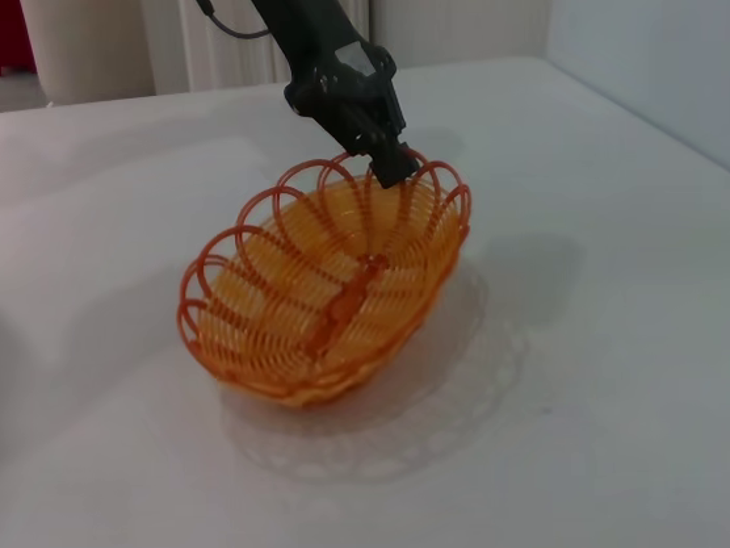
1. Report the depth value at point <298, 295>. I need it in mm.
Close to 428 millimetres.
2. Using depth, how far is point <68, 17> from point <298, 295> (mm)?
Close to 1695 millimetres.
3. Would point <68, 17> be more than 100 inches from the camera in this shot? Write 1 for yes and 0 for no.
0
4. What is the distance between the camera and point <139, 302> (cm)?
45.6 centimetres or so.
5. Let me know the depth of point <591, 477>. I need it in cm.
33.3 centimetres or so.
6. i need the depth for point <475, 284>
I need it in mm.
Roughly 462 millimetres.
